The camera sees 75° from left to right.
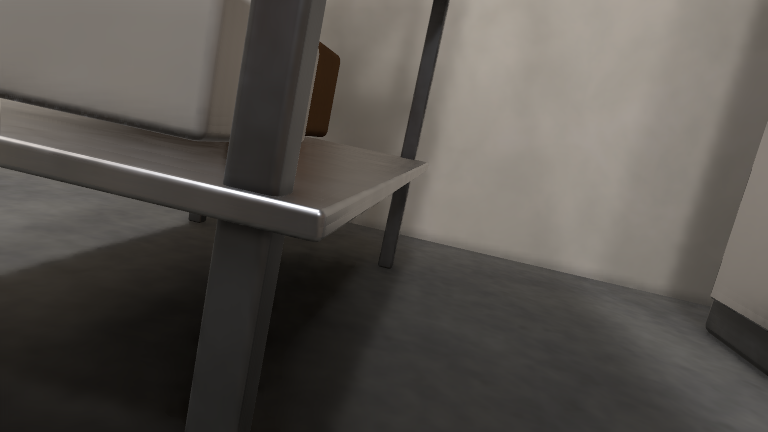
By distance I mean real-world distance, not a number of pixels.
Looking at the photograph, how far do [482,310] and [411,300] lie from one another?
0.511 feet

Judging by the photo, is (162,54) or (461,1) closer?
(162,54)

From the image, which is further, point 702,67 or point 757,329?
point 702,67

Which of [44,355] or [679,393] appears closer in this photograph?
[44,355]

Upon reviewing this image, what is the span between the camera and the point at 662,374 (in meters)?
0.898

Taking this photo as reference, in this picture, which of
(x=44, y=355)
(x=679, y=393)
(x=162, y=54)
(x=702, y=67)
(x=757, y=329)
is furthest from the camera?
(x=702, y=67)

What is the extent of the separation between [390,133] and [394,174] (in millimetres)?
1029

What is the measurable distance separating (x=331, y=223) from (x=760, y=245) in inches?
44.59

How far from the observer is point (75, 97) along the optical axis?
415mm

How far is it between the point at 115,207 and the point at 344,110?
0.744 meters

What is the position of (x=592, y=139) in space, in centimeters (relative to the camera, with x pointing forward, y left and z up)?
(154.6, -64.3, 23.6)

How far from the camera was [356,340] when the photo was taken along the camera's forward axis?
772mm

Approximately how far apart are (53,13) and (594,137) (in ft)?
4.799

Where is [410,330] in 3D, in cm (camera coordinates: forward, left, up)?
(85.8, -4.5, -19.6)

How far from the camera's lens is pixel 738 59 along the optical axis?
1.457 m

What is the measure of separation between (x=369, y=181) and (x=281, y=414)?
27.4 centimetres

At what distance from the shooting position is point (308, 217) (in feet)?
0.914

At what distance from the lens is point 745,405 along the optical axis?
0.836 metres

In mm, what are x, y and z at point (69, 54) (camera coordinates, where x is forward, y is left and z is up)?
(411, 258, 132)

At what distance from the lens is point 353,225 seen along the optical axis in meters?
1.661

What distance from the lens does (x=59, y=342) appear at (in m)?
0.595

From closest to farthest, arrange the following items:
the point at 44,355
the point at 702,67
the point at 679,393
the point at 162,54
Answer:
the point at 162,54, the point at 44,355, the point at 679,393, the point at 702,67

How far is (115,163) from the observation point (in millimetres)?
294
